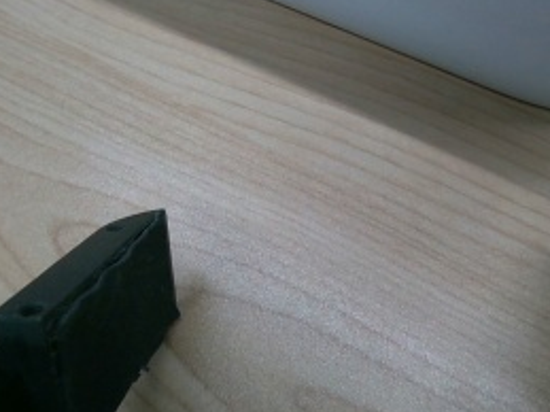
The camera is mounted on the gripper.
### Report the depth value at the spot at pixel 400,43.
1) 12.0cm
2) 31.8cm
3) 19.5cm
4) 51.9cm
1

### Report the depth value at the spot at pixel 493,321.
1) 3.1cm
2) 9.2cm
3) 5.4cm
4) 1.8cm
2

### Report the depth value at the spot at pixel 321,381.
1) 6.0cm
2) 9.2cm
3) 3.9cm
2

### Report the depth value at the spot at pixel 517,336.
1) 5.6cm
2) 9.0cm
2

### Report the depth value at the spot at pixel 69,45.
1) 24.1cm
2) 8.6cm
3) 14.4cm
3

